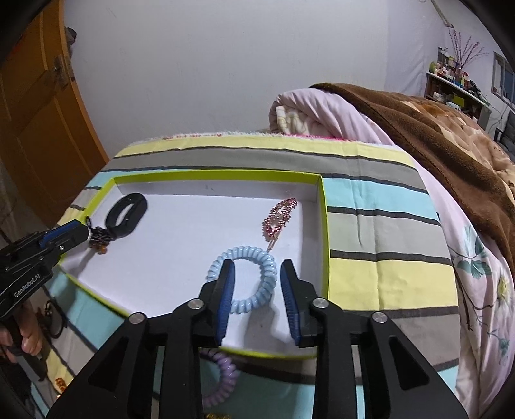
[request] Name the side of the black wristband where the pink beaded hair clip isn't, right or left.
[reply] left
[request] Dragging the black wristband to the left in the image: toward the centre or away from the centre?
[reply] away from the centre
